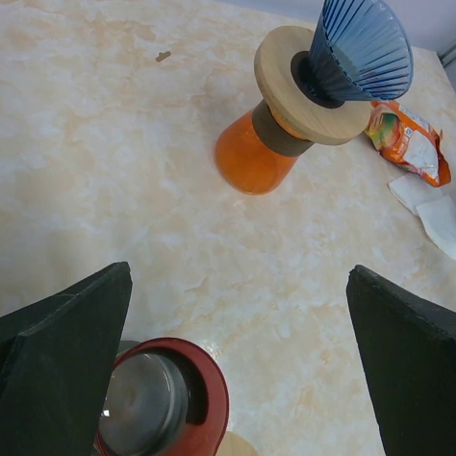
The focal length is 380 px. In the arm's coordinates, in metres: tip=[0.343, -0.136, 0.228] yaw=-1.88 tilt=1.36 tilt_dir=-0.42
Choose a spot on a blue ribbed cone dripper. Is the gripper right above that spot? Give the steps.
Blue ribbed cone dripper: pixel (360, 60)
Going straight down, the gripper lands at: (134, 345)
Offset right in the image ≈ 0.133 m
Offset up in the image ≈ 0.224 m
Image right, in the arm's axes = (cos(yaw), sin(yaw)) = (cos(-1.88), sin(-1.88)) = (-0.304, -0.953)
Image up, in the arm's axes = (-sin(yaw), cos(yaw)) = (0.953, -0.304)
Move = offset right · image right + offset up · image up = 0.133 · (-0.304, -0.953) + 0.224 · (0.953, -0.304) = (0.173, -0.195) m
Goal = tip + move = (0.343, -0.136) + (0.173, -0.195) = (0.516, -0.331) m
Length of the move = √(0.173² + (-0.195)²) = 0.261 m
Lined up (within 0.02 m)? 0.261 ≥ 0.02, so no
